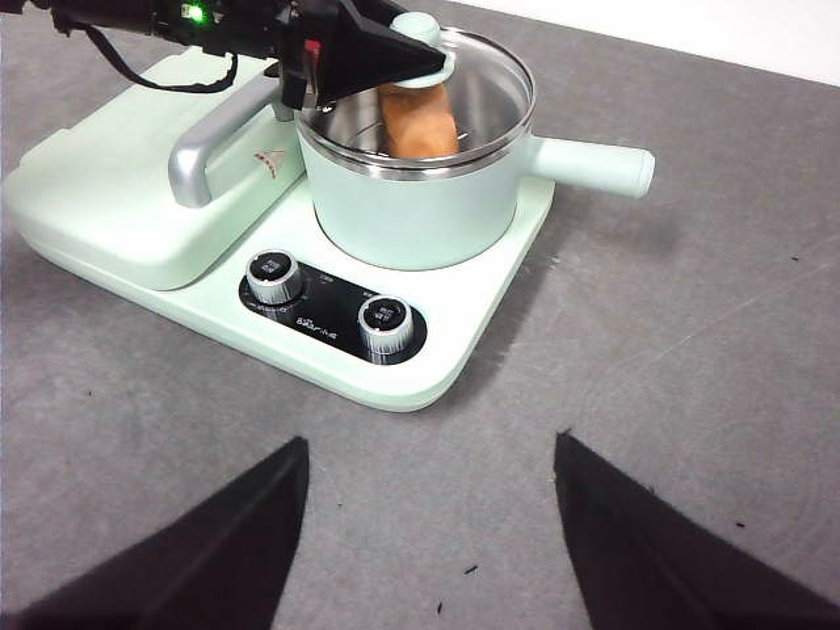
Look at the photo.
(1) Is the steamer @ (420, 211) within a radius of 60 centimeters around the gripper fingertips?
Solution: Yes
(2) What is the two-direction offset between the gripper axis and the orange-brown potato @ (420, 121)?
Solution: You'd move 1 centimeter left and 5 centimeters up.
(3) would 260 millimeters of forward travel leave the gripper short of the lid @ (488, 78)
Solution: Yes
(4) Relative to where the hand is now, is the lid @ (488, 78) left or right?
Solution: Looks like right.
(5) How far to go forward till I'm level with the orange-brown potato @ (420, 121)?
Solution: 30 centimeters forward.
